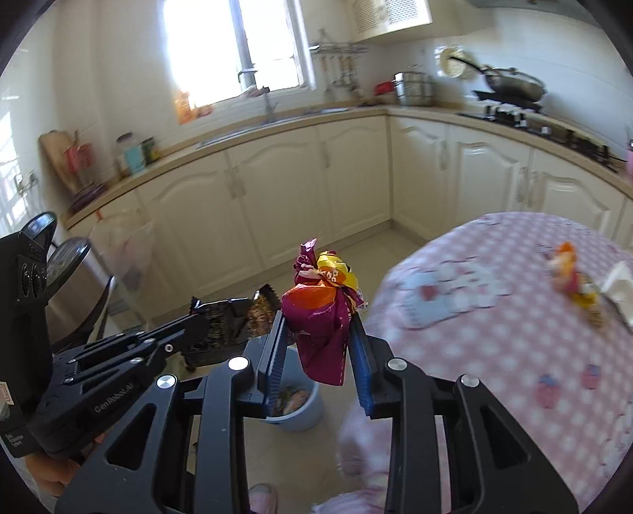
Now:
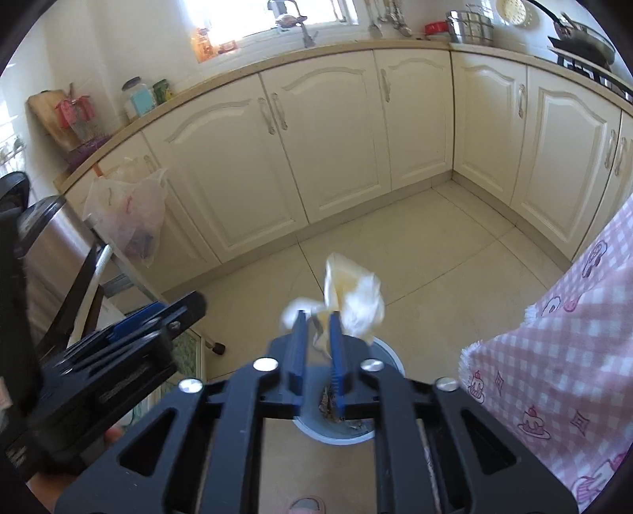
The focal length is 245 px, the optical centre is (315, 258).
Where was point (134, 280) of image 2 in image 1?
[130, 305]
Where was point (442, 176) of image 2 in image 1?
[382, 225]
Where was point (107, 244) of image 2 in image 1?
[113, 276]
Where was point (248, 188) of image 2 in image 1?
[216, 240]
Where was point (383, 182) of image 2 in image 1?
[326, 234]
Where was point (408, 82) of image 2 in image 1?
[346, 148]
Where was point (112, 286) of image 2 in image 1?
[114, 307]
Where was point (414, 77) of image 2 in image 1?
[352, 143]
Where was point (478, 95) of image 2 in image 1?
[408, 153]
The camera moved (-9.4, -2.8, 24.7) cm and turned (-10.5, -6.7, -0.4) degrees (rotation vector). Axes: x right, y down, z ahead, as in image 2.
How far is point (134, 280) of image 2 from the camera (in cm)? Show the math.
Same point in image 1: (130, 305)
Lens distortion: too large to triangulate
Depth ≈ 52.0 cm
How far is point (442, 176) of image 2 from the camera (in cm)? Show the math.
Same point in image 1: (382, 225)
Lens distortion: too large to triangulate
Depth ≈ 118.1 cm
